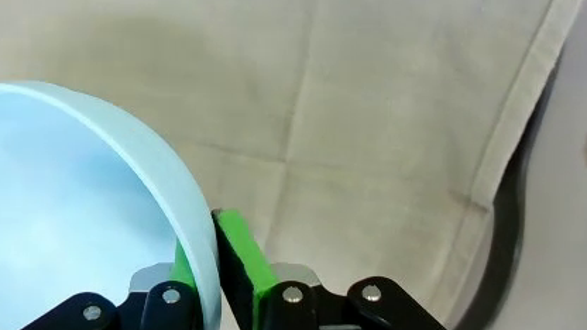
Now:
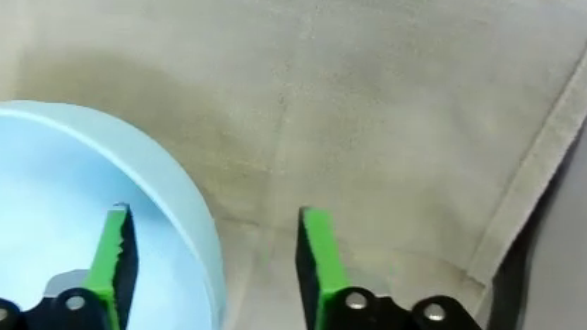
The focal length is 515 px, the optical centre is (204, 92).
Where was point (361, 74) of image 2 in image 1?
[370, 17]
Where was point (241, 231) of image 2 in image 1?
[269, 169]
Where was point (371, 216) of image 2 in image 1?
[383, 147]
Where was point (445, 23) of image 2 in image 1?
out of view
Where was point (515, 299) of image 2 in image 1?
[515, 216]
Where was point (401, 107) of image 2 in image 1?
[405, 46]
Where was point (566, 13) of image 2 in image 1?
out of view
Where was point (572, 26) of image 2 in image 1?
out of view
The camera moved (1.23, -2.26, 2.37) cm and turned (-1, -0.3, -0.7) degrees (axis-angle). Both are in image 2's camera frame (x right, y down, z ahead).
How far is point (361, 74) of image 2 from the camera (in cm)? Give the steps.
Same point in image 1: (370, 17)
Lens distortion: too large to triangulate
Depth by eye ~ 14.6 cm
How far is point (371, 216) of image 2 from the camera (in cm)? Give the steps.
Same point in image 1: (383, 147)
Lens distortion: too large to triangulate
Depth by eye ~ 15.9 cm
